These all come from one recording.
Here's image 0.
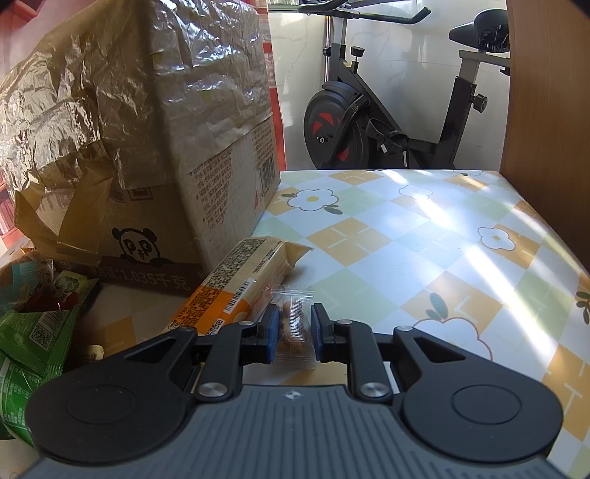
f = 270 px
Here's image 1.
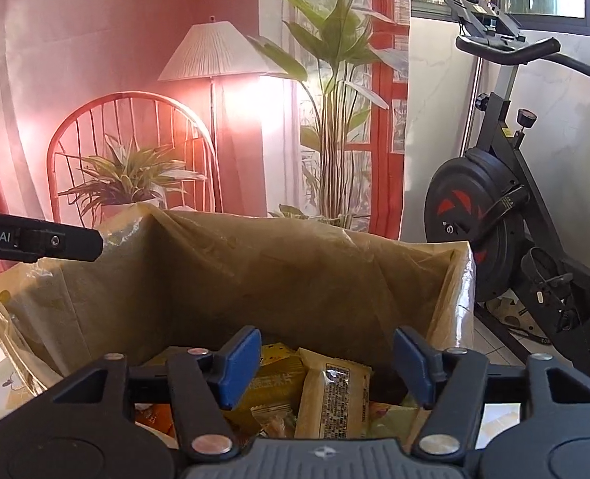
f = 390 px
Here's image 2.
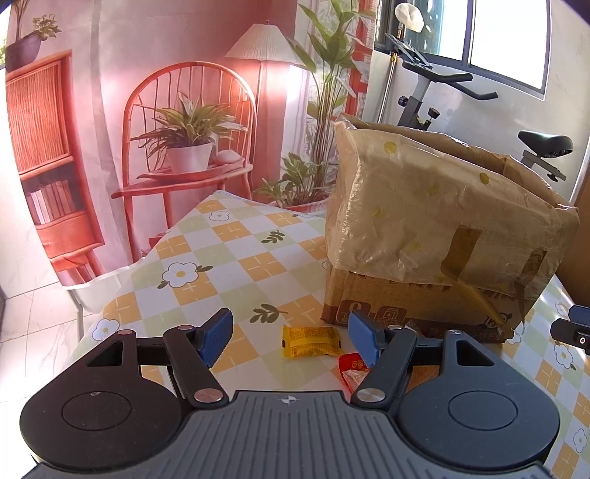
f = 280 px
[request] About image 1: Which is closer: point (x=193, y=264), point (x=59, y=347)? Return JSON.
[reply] {"answer": "point (x=59, y=347)"}
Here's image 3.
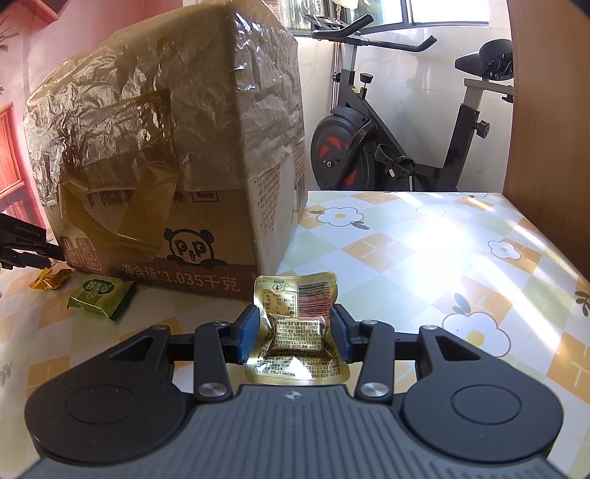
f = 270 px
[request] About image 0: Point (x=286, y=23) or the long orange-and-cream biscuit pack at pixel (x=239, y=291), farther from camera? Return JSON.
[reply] {"answer": "point (x=286, y=23)"}
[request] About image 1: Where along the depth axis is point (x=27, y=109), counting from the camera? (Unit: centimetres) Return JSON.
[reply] {"answer_cm": 65.4}
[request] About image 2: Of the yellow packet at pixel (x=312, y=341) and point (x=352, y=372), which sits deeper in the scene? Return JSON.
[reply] {"answer": "yellow packet at pixel (x=312, y=341)"}
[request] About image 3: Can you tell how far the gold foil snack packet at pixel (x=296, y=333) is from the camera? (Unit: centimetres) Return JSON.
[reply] {"answer_cm": 13.5}
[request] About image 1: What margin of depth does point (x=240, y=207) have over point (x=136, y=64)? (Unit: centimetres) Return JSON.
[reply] {"answer_cm": 22.0}
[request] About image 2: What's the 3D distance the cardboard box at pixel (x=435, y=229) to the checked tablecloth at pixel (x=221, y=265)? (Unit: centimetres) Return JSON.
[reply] {"answer_cm": 29.6}
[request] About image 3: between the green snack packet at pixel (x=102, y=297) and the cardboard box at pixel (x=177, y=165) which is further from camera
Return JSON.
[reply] {"answer": "green snack packet"}
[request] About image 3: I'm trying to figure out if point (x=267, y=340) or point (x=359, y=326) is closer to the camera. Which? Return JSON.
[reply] {"answer": "point (x=359, y=326)"}
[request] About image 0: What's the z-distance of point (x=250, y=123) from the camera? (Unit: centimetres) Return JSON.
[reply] {"answer_cm": 22.6}
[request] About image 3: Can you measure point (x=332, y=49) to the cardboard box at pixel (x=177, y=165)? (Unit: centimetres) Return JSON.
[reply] {"answer_cm": 154.4}
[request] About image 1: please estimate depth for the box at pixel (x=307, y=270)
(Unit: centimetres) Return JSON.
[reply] {"answer_cm": 29.1}
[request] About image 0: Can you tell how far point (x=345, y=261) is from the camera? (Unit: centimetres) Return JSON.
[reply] {"answer_cm": 21.0}
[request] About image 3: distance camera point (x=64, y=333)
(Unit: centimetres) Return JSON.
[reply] {"answer_cm": 18.0}
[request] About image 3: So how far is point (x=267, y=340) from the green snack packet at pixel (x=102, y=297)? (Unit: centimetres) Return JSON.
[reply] {"answer_cm": 17.6}
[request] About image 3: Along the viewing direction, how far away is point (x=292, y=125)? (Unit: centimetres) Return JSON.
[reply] {"answer_cm": 25.1}
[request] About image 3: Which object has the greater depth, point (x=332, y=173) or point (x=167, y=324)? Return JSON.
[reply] {"answer": "point (x=332, y=173)"}
